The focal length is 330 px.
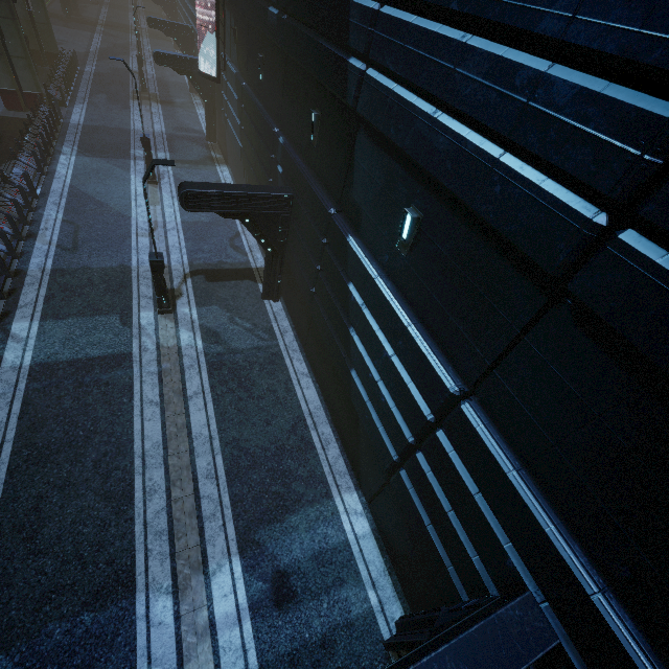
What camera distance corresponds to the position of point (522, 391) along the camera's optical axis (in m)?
4.70

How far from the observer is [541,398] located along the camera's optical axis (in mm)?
4449

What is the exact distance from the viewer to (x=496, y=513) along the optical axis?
5.31 m

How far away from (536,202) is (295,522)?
29.8ft

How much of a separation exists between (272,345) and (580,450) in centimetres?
1061

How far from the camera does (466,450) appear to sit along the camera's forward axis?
553cm

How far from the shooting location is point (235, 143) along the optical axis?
755 inches

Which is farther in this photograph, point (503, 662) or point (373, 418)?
point (373, 418)

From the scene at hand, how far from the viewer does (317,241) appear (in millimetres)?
10156

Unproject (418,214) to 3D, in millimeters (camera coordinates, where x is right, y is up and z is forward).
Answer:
(1547, 2200, 6148)

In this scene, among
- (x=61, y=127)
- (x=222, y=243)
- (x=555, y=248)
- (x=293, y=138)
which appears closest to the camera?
(x=555, y=248)

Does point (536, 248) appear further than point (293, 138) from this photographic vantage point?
No

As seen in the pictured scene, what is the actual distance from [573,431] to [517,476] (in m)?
1.11

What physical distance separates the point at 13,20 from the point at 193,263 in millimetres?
19125

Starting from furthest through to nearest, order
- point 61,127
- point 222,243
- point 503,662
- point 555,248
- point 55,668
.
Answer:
1. point 61,127
2. point 222,243
3. point 55,668
4. point 503,662
5. point 555,248

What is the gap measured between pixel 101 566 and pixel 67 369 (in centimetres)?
603

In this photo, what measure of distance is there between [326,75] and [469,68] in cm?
508

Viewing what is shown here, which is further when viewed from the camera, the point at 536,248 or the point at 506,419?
the point at 506,419

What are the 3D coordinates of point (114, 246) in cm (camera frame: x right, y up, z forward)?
(-988, 397, 1502)

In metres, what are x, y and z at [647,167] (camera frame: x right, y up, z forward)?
(2.86, 1.52, 3.05)

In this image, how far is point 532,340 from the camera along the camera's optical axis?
4.46m

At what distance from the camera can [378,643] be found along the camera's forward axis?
777 cm

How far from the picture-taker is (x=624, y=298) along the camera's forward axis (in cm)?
330
